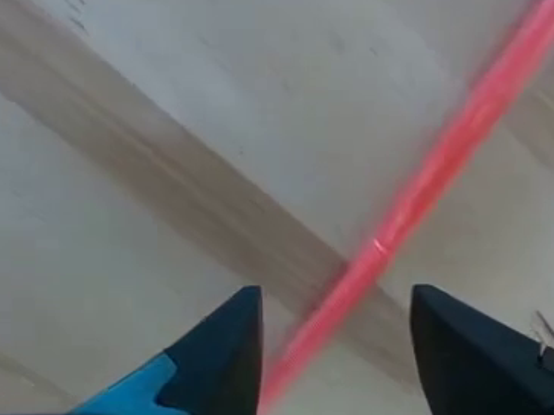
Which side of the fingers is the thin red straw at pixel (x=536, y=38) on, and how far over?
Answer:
0.04 metres to the right
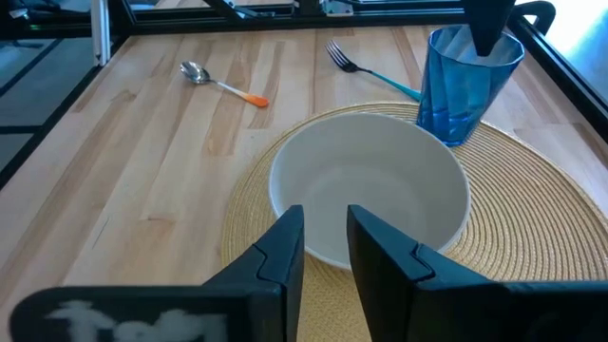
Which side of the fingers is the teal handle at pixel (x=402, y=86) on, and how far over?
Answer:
0.13 metres to the right
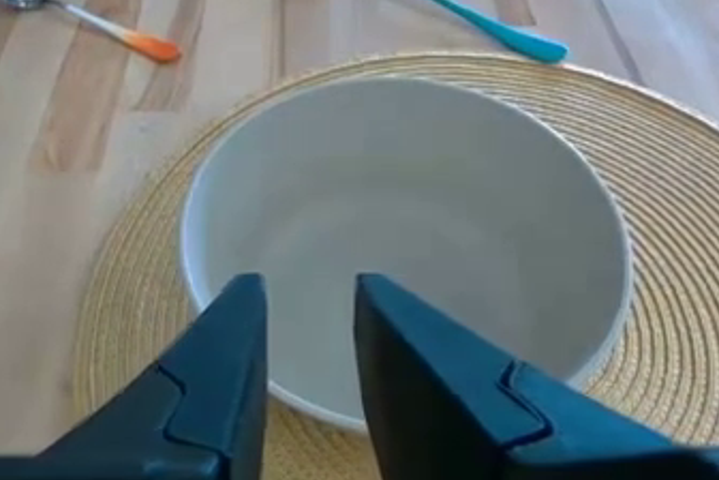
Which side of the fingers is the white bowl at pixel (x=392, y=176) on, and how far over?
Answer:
0.06 metres to the right
